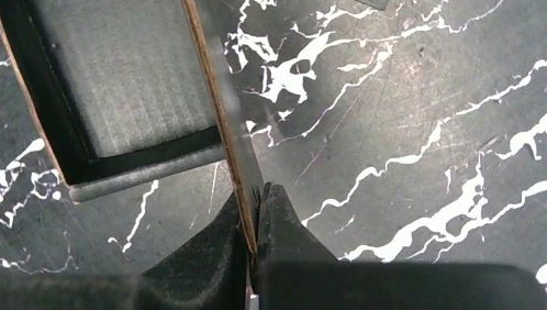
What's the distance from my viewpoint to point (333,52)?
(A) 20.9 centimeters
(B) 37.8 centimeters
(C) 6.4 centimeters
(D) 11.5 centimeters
A
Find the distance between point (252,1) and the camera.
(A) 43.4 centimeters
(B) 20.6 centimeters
B
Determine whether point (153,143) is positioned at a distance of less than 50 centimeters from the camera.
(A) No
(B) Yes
B
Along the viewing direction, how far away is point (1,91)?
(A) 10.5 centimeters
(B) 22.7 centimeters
B
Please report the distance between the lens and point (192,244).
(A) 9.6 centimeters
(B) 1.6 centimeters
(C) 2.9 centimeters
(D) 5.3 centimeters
A
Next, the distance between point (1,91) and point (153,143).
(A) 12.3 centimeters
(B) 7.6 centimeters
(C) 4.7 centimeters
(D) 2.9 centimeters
B
